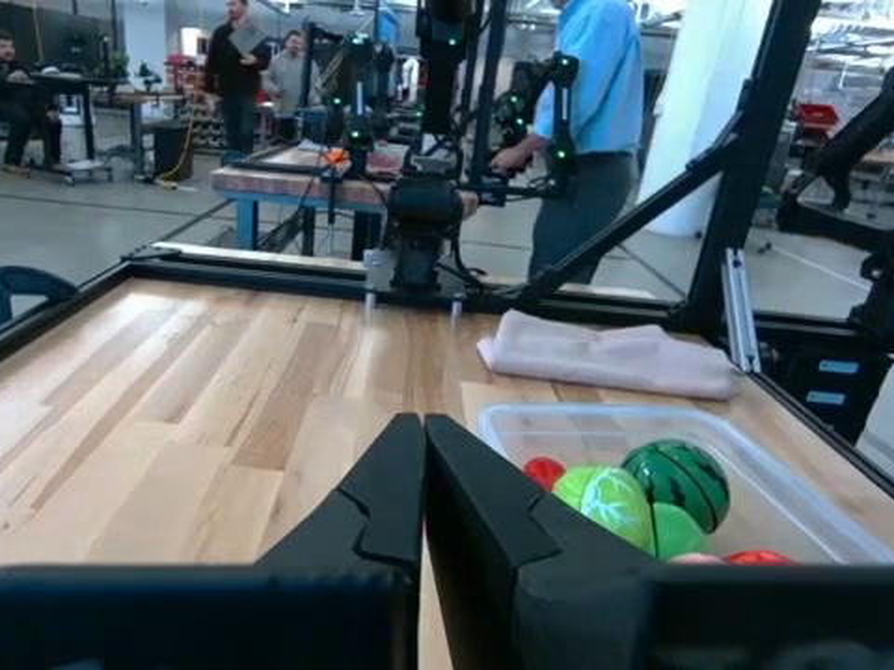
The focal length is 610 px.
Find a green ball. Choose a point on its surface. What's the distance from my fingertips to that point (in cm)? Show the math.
Where the fingertips would meet: pixel (433, 446), depth ≈ 11.0 cm
Green ball: pixel (598, 490), depth ≈ 31.4 cm
Ahead = object depth - fingertip depth = 31.4 - 11.0 = 20.4 cm
Right of the fingertips ≈ 10.5 cm
Down from the fingertips ≈ 5.9 cm
Total distance = √(ahead² + right² + down²) = √(20.4² + 10.5² + 5.9²) = 23.7 cm
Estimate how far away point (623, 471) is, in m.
0.332
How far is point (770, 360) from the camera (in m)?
0.763
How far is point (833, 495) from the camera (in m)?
0.449
